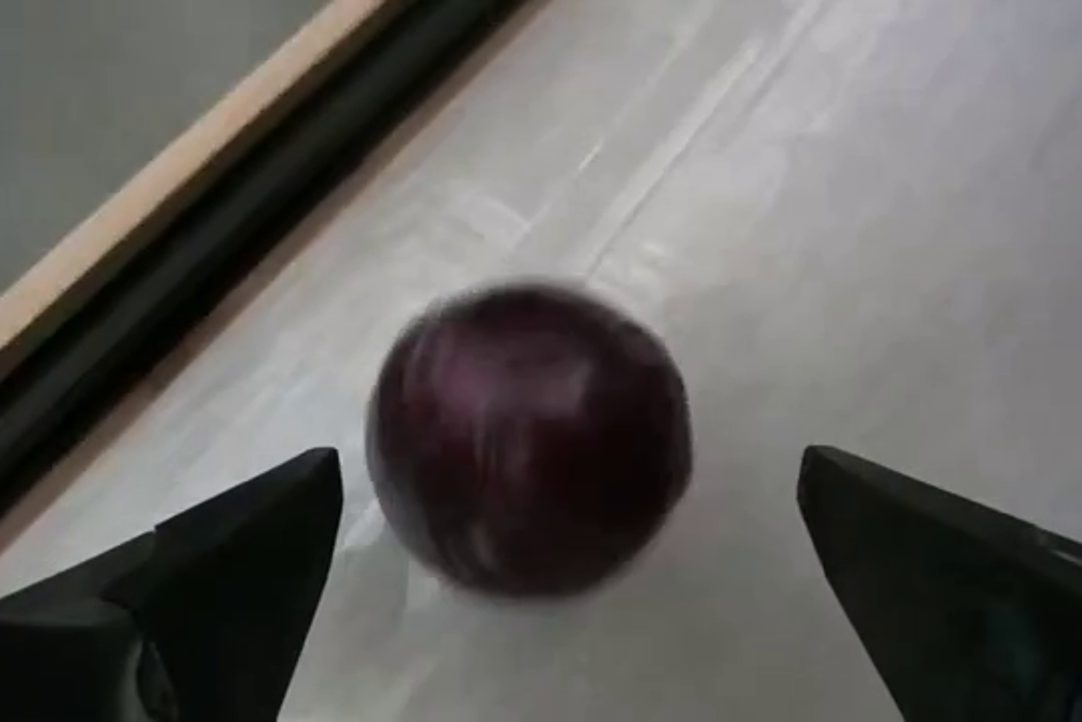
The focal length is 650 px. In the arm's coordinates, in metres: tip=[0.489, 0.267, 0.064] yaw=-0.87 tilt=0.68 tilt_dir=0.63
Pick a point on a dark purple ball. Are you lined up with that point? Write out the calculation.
Dark purple ball: at (529, 438)
Where the gripper would land if lowered straight down: (566, 487)
Gap right in the picture ≈ -0.007 m
Gap up in the picture ≈ 0.009 m
Picture right, in the arm's axes = (cos(yaw), sin(yaw)) = (cos(-0.87), sin(-0.87)) = (0.645, -0.764)
Picture up, in the arm's axes = (-sin(yaw), cos(yaw)) = (0.764, 0.645)
Move = gap right × picture right + gap up × picture up = -0.007 × (0.645, -0.764) + 0.009 × (0.764, 0.645) = (0.002, 0.011) m
New position = tip + move = (0.489, 0.267) + (0.002, 0.011) = (0.491, 0.278) m
Length of the move = √(0.002² + 0.011²) = 0.011 m
Lined up (within 0.02 m)? 0.011 < 0.02, so yes
